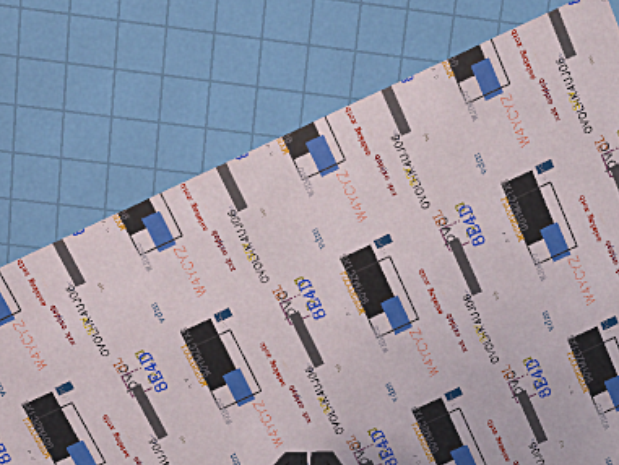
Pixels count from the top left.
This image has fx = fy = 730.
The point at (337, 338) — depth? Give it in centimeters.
23.3 centimeters.
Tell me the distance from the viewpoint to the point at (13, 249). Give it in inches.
Around 9.2 inches.
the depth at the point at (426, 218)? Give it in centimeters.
Looks like 22.7 centimeters.
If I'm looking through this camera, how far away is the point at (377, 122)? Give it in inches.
8.8 inches, roughly.
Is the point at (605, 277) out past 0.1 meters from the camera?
Yes
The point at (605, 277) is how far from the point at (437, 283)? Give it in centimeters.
I get 5.4 centimeters.
